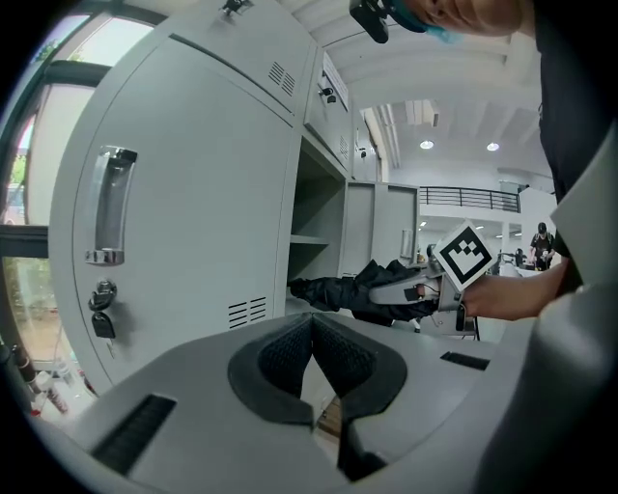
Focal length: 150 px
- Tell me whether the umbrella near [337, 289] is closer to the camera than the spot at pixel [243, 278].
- nope
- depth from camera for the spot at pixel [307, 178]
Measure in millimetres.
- 556 millimetres
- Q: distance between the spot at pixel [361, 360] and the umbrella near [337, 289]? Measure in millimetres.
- 208 millimetres
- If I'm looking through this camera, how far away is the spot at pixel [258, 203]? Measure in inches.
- 8.0 inches
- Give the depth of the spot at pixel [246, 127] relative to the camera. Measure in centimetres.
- 16.6 centimetres
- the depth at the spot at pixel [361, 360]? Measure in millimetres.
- 62 millimetres
